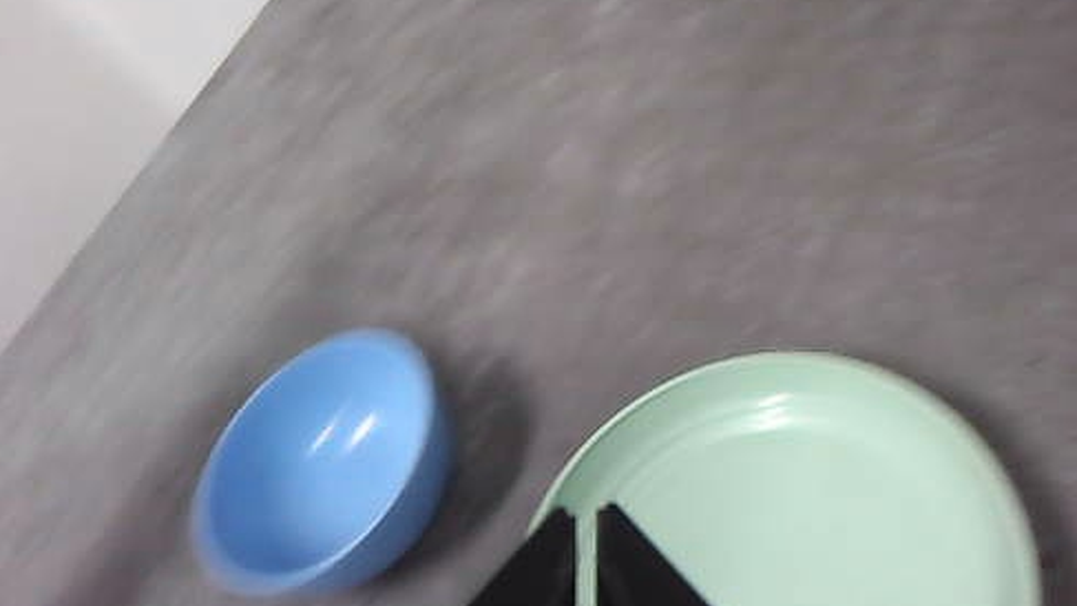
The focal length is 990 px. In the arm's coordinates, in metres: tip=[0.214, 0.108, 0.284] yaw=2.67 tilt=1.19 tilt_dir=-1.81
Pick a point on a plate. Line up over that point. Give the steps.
Plate: pixel (830, 547)
Spot straight below the gripper: below the picture
Error right in the picture ≈ -0.031 m
Error up in the picture ≈ 0.130 m
Picture right, in the arm's axes = (cos(yaw), sin(yaw)) = (cos(2.67), sin(2.67)) = (-0.891, 0.454)
Picture up, in the arm's axes = (-sin(yaw), cos(yaw)) = (-0.454, -0.891)
Move = error right · picture right + error up · picture up = -0.031 · (-0.891, 0.454) + 0.130 · (-0.454, -0.891) = (-0.031, -0.130) m
Target = tip + move = (0.214, 0.108) + (-0.031, -0.130) = (0.183, -0.022) m
Distance to move = √((-0.031)² + (-0.130)²) = 0.134 m
Lined up before the move (within 0.02 m)? 0.134 ≥ 0.02, so no
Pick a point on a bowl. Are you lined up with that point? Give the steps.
Bowl: pixel (323, 465)
Spot straight below the gripper: below the picture
Error right in the picture ≈ -0.283 m
Error up in the picture ≈ 0.234 m
Picture right, in the arm's axes = (cos(yaw), sin(yaw)) = (cos(2.67), sin(2.67)) = (-0.891, 0.454)
Picture up, in the arm's axes = (-sin(yaw), cos(yaw)) = (-0.454, -0.891)
Move = error right · picture right + error up · picture up = -0.283 · (-0.891, 0.454) + 0.234 · (-0.454, -0.891) = (0.146, -0.337) m
Target = tip + move = (0.214, 0.108) + (0.146, -0.337) = (0.360, -0.229) m
Distance to move = √(0.146² + (-0.337)²) = 0.367 m
Lined up (within 0.02 m)? 0.367 ≥ 0.02, so no
